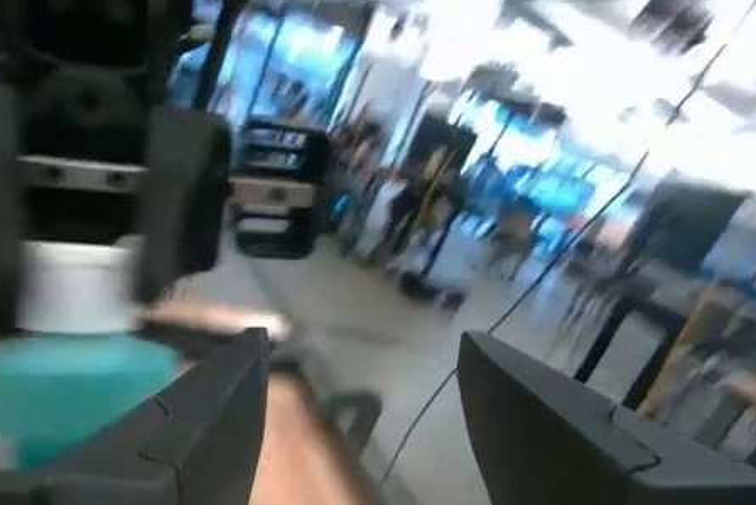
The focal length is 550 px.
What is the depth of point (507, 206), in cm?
472.6
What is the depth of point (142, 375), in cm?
13.3
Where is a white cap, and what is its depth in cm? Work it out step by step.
Pixel: (76, 301)
Edges: (76, 332), (80, 243)
Apparent span = sqrt((80 - 76)**2 + (332 - 243)**2) = 89 px
Actual span ~ 2.2 cm
Depth = focal length * actual span / apparent span = 550 * 2.2 / 89 = 13.6 cm
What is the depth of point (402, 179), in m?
4.800
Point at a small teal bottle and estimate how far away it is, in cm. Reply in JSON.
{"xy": [64, 377], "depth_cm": 12.4}
